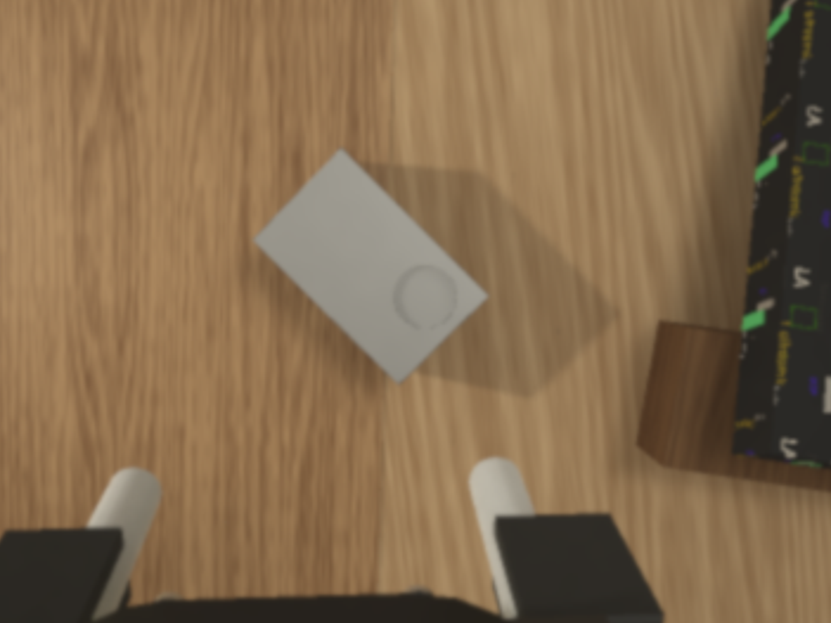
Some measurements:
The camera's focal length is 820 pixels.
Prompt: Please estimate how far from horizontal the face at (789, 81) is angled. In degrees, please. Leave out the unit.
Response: 89

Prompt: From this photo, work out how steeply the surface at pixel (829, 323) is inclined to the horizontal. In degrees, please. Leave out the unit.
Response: 14

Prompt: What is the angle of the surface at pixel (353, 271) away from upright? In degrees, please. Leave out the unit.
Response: 90

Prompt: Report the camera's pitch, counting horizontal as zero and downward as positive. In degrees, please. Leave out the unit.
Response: 86

